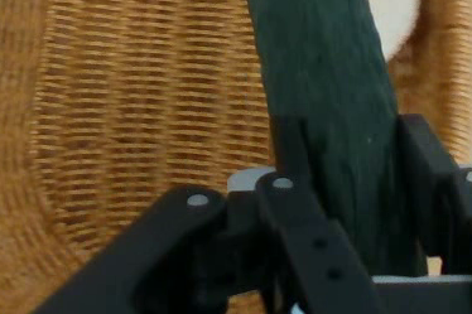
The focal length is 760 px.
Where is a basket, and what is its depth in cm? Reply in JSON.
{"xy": [73, 76], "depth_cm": 40.5}
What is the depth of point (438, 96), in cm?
32.6
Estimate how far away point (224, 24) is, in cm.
40.1
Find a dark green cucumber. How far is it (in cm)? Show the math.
Position in the image: (323, 66)
Opposite edges: (255, 34), (369, 10)
Apparent size = √((369 - 255)² + (34 - 10)²) = 116 px
Actual size ≈ 3.0 cm
Distance from the camera = focal length × actual size / apparent size = 760 × 3.0 / 116 = 19.7 cm
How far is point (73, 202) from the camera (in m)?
0.39
